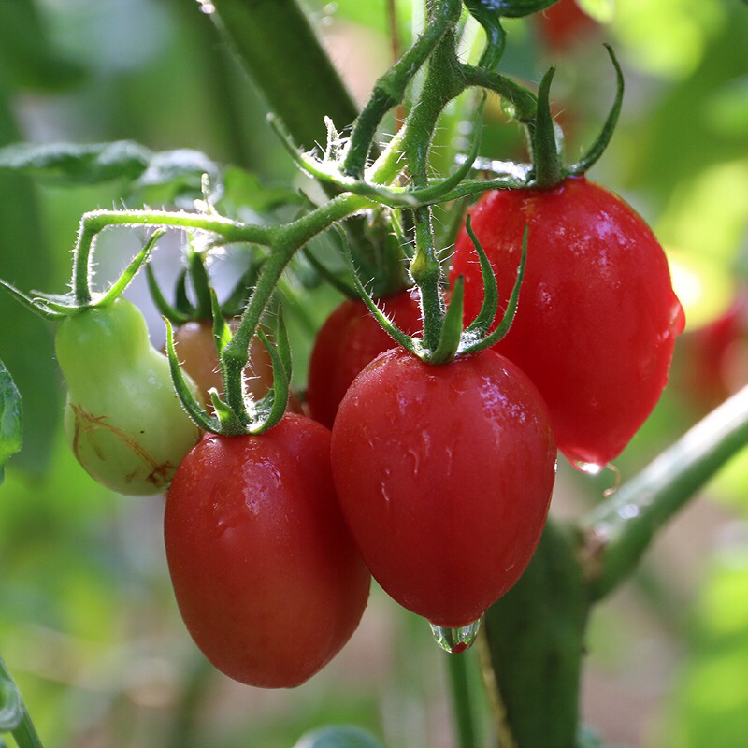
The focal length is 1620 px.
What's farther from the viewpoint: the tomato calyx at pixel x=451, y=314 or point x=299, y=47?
point x=299, y=47

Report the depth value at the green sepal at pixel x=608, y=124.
9.4 inches

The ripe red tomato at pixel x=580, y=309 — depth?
9.3 inches

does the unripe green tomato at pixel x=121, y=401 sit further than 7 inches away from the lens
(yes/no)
yes

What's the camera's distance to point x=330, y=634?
9.3 inches

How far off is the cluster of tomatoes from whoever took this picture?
8.6 inches

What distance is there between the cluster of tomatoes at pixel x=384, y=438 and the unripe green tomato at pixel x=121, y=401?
1.7 inches

